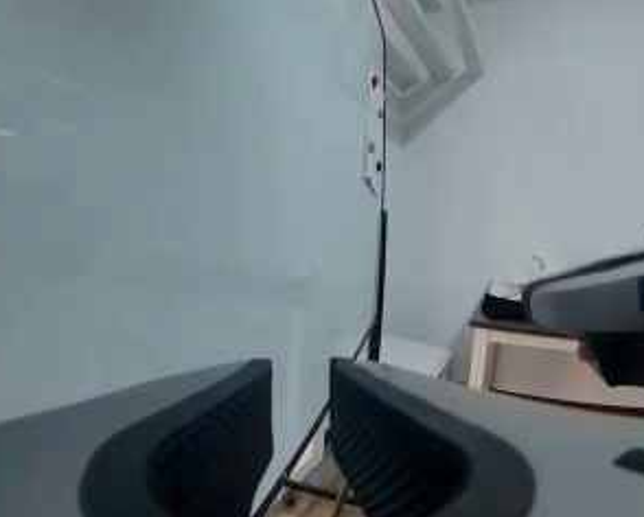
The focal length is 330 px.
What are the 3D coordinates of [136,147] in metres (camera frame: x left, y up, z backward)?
(0.087, 0.050, -0.135)

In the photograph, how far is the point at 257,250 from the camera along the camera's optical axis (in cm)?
26.7

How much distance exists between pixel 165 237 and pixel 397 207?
208.8 cm

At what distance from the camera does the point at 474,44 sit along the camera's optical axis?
4.741 ft

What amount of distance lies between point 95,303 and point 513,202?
6.856 feet

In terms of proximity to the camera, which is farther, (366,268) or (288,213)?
(366,268)

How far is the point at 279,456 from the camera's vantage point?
356mm

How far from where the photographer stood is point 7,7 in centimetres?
6.3

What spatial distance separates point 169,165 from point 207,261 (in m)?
0.07

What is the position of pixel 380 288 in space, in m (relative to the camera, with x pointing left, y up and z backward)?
(-0.178, -0.092, -1.025)

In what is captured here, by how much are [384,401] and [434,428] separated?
0.065ft

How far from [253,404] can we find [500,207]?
2067mm

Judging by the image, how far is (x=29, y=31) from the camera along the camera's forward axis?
0.07m

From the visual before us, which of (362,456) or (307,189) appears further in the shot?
(307,189)

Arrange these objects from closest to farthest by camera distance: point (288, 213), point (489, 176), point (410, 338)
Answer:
point (288, 213), point (489, 176), point (410, 338)

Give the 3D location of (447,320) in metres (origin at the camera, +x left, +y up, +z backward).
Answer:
(-0.783, -0.400, -2.038)

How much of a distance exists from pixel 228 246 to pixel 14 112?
157mm

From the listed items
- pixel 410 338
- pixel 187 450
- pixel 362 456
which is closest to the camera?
pixel 187 450

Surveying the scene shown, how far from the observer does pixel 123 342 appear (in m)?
0.14

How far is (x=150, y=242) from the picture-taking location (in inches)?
6.03

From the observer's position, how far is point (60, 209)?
104 millimetres

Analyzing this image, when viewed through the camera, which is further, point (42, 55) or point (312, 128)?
point (312, 128)

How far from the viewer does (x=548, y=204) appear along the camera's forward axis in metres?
1.70
